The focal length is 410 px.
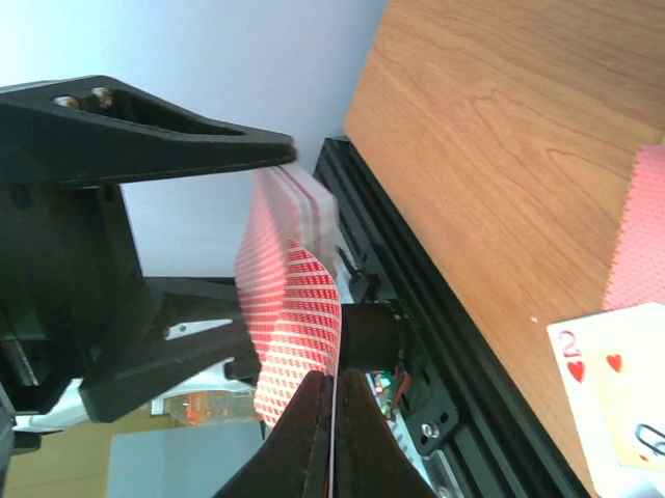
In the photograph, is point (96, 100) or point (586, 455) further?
point (586, 455)

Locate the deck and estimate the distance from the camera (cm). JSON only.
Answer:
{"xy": [296, 196], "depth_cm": 10.5}

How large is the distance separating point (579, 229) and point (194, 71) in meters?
0.424

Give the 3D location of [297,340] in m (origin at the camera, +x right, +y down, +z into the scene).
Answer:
(-0.010, 0.025, 0.111)

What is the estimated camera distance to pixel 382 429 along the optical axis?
0.209 ft

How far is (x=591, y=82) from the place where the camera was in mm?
221

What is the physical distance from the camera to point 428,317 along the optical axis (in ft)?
1.133

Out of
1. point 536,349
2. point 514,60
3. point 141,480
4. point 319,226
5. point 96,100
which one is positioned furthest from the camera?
point 141,480

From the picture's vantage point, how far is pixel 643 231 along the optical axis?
0.609ft

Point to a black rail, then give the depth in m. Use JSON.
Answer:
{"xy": [447, 311], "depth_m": 0.329}

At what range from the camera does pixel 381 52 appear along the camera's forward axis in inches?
16.98

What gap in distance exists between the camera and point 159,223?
1.954 feet

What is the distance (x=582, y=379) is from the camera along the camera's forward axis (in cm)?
21.7

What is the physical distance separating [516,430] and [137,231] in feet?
1.786

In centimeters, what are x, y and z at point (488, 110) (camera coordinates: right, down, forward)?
(11.1, -9.9, 28.9)

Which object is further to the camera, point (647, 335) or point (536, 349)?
point (536, 349)

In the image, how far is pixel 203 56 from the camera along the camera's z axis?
0.453m

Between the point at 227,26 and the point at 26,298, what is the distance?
0.413 m

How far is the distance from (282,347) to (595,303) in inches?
7.18
